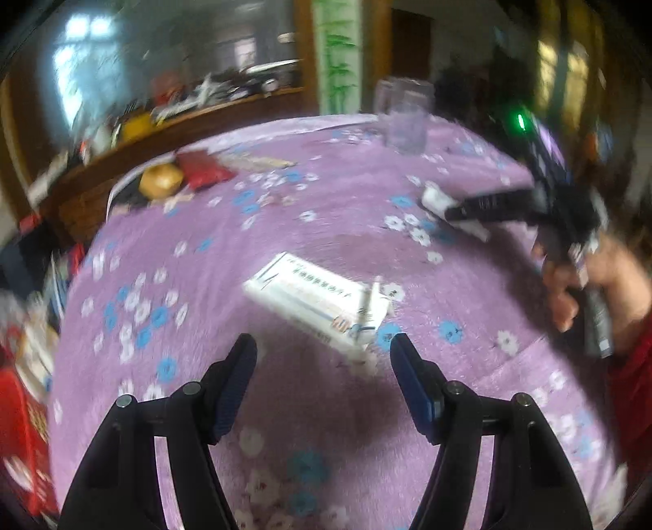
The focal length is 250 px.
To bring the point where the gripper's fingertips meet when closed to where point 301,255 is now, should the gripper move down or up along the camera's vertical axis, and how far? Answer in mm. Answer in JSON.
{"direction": "up", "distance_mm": 51}

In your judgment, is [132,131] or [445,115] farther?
[445,115]

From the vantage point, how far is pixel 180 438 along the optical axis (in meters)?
0.049

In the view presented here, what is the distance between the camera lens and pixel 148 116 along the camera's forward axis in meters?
0.520

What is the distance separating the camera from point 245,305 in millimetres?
210

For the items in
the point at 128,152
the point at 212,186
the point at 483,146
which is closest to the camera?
the point at 212,186

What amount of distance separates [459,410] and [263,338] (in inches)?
6.15

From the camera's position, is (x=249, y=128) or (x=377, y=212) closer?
(x=377, y=212)

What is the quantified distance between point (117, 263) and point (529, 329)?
0.482 meters

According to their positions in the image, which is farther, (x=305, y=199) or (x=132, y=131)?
(x=132, y=131)

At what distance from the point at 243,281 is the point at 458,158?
1.519 feet

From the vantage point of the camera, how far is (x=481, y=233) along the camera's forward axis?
25.4 cm

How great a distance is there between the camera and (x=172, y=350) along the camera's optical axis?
0.178m

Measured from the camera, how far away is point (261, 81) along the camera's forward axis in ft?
1.860

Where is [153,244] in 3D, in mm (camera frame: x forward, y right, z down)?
(274, -227, -37)

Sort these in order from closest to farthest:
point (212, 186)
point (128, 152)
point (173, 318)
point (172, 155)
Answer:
point (173, 318), point (212, 186), point (172, 155), point (128, 152)

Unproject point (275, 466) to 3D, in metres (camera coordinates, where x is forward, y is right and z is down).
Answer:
(0.123, -0.031, 0.124)

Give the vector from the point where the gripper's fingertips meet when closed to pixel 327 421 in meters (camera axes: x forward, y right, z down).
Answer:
(0.014, 0.002, 0.063)

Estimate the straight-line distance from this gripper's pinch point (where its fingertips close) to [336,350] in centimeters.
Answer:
5.5

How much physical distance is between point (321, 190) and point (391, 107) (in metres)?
0.242

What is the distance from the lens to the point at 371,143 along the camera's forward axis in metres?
0.456

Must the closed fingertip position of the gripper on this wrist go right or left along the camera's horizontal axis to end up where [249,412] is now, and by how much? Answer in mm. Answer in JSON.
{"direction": "left", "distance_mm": 51}

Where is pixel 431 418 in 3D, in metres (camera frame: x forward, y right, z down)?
(0.065, 0.034, 0.047)

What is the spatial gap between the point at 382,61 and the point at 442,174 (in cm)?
59.0

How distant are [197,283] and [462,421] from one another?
0.794 feet

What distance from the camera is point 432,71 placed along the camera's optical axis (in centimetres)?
303.2

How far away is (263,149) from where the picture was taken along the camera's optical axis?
458 millimetres
